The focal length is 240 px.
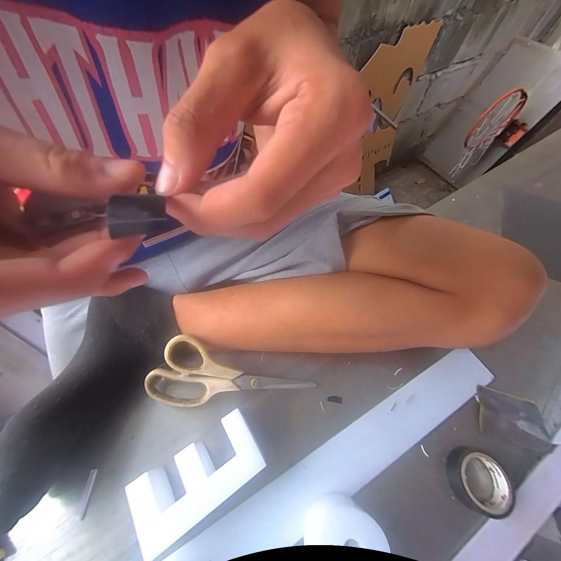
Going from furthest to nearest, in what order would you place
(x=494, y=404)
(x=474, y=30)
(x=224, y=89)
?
(x=474, y=30), (x=494, y=404), (x=224, y=89)

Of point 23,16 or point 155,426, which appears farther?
point 155,426

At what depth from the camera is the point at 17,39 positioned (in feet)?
0.436

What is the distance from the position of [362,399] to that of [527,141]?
2.221 meters

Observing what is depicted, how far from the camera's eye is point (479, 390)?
0.295 m

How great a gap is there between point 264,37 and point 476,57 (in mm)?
2268

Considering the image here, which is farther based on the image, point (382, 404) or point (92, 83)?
point (382, 404)

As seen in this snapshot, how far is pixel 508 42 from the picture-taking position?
5.286ft

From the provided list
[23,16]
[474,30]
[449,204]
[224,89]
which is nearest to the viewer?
[224,89]

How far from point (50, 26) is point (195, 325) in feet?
0.801

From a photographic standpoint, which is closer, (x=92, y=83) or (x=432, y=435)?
(x=92, y=83)

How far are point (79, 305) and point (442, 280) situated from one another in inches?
18.42

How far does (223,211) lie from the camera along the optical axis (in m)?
0.086

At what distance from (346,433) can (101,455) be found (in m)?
0.257

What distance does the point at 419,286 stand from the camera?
0.793ft

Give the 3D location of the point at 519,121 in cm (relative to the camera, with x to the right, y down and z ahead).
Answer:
(152.5, -101.0, 152.3)

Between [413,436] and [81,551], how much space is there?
13.41 inches

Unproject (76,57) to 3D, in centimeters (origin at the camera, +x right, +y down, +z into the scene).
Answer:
(-12.1, -13.3, 14.3)

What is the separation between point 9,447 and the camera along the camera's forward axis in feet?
0.631

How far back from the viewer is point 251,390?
280 mm

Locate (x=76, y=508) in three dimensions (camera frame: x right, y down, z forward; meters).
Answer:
(-0.193, 0.216, 0.226)

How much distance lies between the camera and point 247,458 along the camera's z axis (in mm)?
222

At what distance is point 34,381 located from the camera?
2.767 feet
